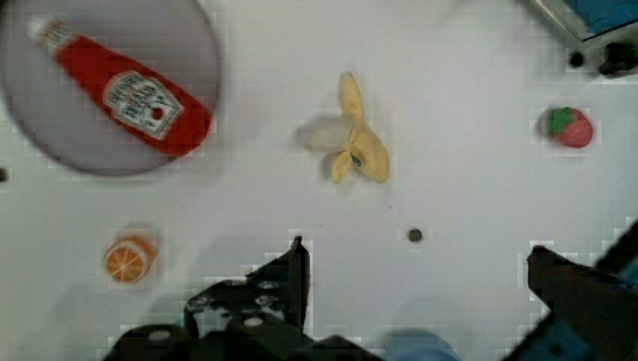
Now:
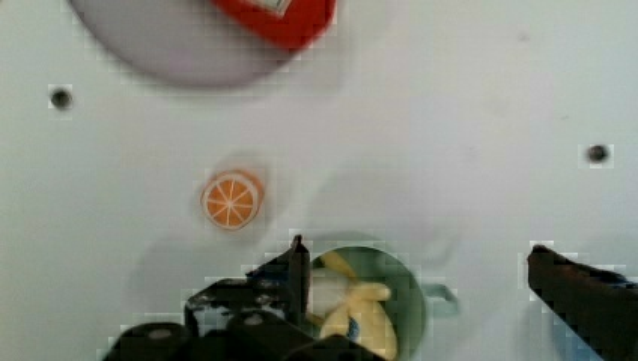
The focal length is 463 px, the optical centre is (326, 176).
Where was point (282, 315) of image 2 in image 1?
on the gripper
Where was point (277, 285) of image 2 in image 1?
on the gripper
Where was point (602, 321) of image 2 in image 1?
on the gripper
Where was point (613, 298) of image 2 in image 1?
on the gripper
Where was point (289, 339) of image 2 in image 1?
on the gripper
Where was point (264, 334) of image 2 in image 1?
on the gripper
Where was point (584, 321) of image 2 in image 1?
on the gripper
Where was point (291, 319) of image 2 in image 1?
on the gripper
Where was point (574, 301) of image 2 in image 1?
on the gripper
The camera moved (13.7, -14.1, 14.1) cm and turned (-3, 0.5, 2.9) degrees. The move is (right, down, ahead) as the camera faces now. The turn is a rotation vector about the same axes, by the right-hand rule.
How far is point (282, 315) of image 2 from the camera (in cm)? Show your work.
Same point in image 1: it moves with the camera, so can't triangulate
Estimated depth ≈ 11.0 cm
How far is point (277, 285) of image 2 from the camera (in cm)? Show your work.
Same point in image 1: it moves with the camera, so can't triangulate
Estimated depth ≈ 12.2 cm
